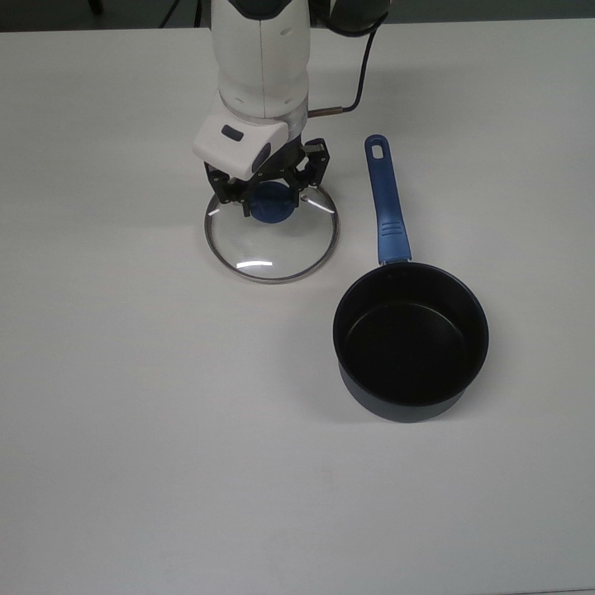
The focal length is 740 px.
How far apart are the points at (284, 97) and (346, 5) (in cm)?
10.4
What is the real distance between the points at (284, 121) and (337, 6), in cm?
11.7
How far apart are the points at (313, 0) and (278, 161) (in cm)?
17.0
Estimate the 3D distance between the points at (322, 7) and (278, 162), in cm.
16.8
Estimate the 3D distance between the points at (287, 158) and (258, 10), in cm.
20.4
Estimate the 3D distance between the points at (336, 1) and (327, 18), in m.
0.022
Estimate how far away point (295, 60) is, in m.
0.645
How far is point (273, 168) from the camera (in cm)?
79.0
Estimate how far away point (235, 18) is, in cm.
60.3
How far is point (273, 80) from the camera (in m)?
0.654
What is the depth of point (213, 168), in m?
0.819
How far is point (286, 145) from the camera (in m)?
0.762
